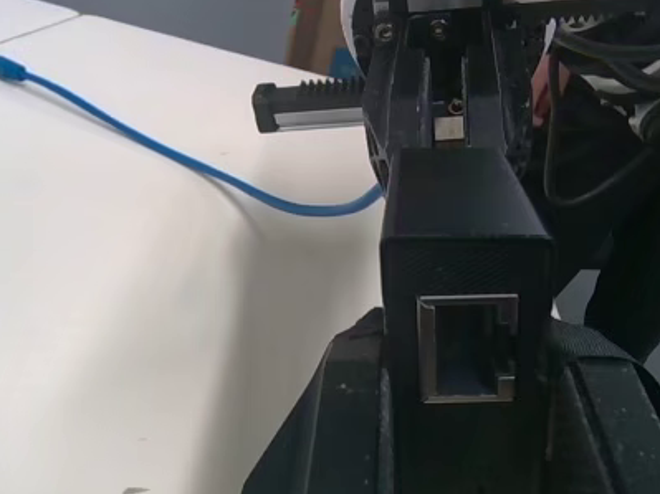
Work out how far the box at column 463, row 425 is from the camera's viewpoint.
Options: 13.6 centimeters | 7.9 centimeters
7.9 centimeters

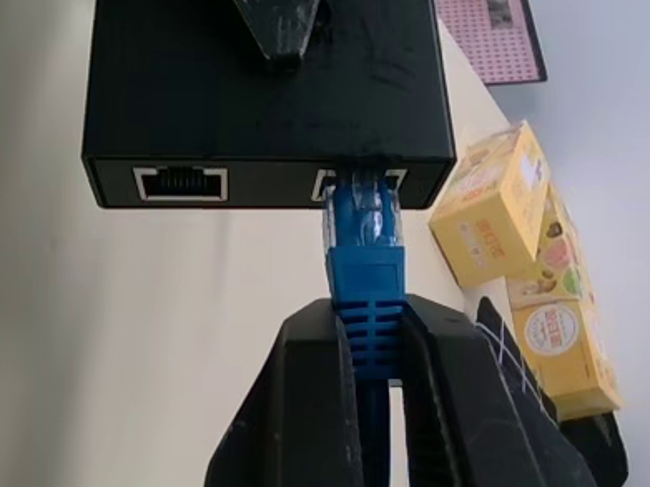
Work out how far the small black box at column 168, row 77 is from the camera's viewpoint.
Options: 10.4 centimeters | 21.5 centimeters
10.4 centimeters

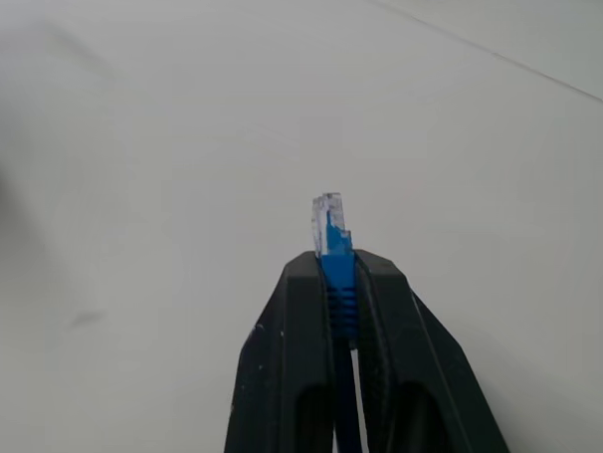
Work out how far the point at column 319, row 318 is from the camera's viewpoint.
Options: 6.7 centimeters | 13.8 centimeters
6.7 centimeters

